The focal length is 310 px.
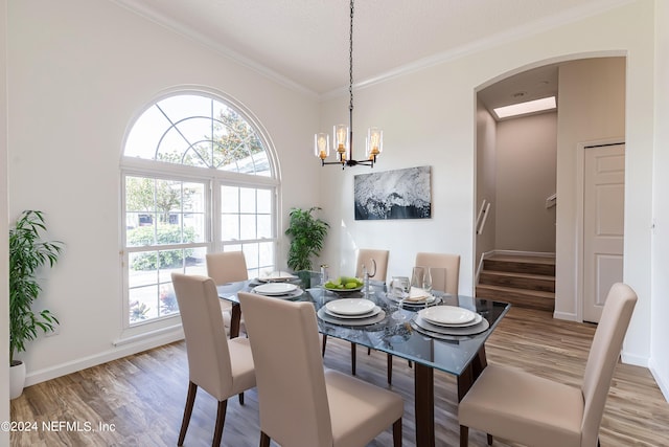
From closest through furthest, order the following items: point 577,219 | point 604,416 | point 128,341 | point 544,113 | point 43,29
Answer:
point 604,416
point 43,29
point 128,341
point 577,219
point 544,113

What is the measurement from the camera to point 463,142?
11.7ft

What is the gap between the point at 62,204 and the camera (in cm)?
248

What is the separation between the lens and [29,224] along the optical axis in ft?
7.50

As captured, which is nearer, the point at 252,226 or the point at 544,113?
the point at 252,226

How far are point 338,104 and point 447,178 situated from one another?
2.08 metres

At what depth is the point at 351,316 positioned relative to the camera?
1617 mm

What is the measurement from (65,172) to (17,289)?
37.7 inches

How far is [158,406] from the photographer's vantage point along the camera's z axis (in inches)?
81.6

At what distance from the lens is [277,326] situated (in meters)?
1.14

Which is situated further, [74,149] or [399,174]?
[399,174]

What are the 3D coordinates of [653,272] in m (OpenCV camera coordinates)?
(2.64, 0.41, 2.54)

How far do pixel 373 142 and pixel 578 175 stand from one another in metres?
2.99

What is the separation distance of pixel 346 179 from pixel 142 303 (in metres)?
2.96

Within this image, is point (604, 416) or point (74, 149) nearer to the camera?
point (604, 416)

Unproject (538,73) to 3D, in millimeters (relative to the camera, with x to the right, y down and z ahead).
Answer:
(2777, -2031, 4188)

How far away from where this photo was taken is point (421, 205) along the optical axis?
3840 millimetres

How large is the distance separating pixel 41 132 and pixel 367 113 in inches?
137

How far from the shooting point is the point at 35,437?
1.79 meters

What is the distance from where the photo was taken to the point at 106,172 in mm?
2721

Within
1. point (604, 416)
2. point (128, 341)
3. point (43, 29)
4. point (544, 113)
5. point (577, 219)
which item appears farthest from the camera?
point (544, 113)

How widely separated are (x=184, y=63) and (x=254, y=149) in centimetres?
120

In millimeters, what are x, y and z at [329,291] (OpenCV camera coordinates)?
(-34, 488, 2215)
